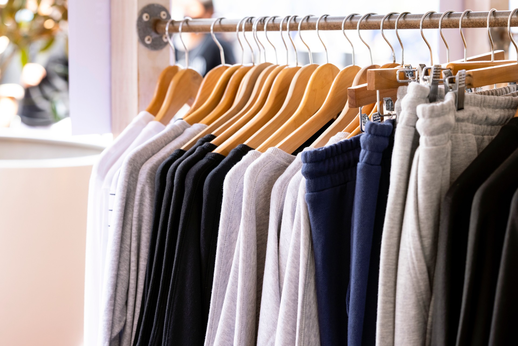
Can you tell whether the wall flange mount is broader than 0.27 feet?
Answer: yes
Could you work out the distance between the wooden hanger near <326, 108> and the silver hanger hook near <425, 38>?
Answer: 0.8 feet
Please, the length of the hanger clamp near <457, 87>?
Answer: 0.2 feet
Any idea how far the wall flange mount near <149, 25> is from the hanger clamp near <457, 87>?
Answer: 3.2 feet
